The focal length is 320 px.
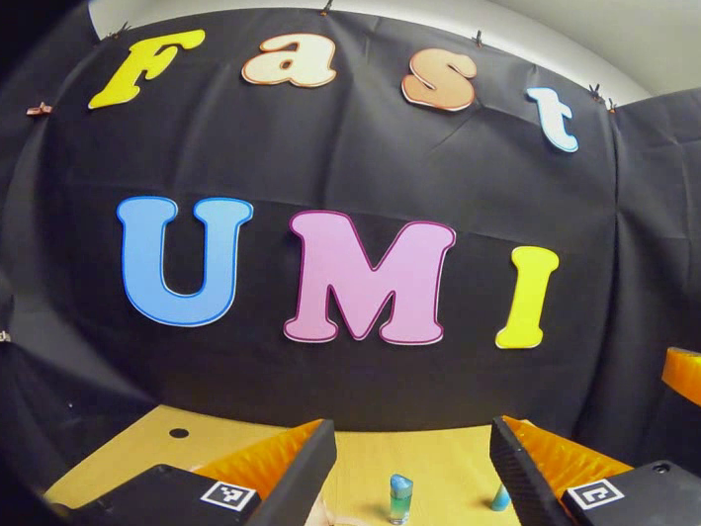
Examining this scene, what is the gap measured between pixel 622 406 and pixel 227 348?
3.698 ft

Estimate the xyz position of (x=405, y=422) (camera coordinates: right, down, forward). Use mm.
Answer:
(126, 469, 714)

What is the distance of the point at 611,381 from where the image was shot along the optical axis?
658 millimetres

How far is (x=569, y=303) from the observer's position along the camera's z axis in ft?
2.38

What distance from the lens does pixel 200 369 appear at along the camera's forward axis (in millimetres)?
699

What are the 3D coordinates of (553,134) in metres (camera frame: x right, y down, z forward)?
(0.589, -0.459, 0.743)

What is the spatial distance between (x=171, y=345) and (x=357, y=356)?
18.97 inches

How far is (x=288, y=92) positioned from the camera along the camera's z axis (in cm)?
68.1

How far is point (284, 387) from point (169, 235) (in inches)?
18.95

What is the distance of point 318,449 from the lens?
0.385 feet

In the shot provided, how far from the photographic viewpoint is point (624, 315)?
0.68 m

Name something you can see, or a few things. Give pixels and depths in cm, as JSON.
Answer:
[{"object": "small upright bottle", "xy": [401, 499], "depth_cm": 34.5}]

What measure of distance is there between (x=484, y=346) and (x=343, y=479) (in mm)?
492

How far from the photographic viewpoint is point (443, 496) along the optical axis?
1.424 feet

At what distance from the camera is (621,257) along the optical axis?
0.73 metres
